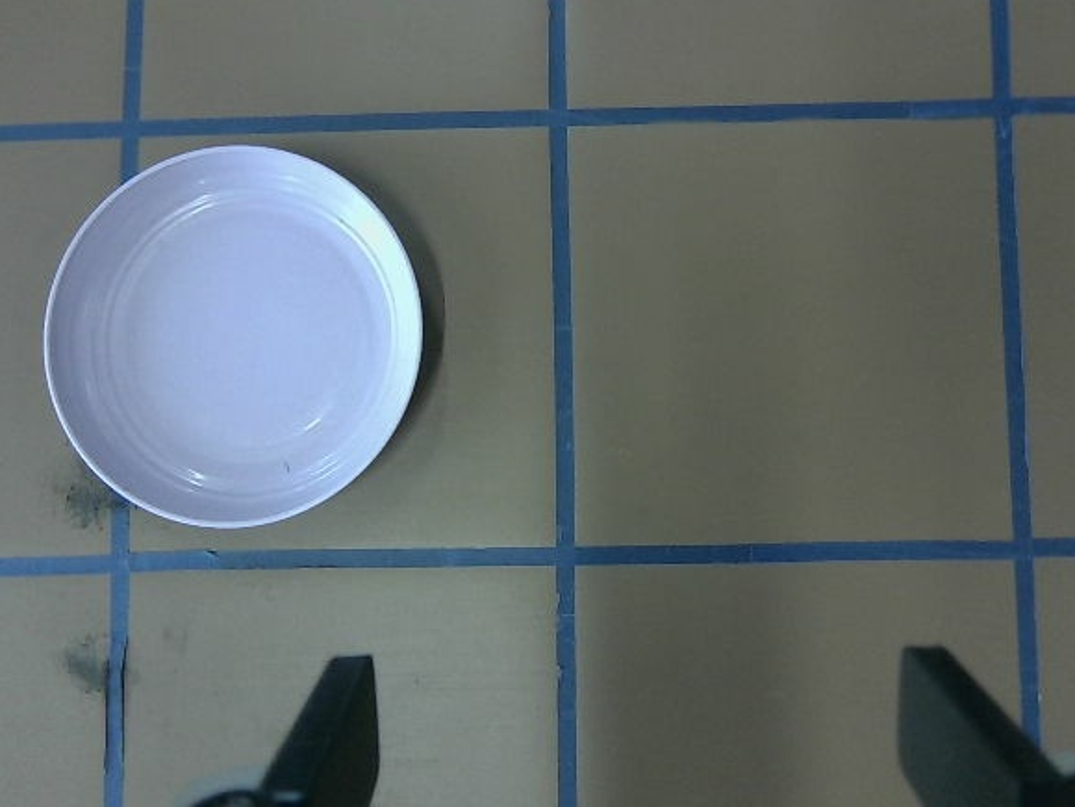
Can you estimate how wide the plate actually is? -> 19.7 centimeters
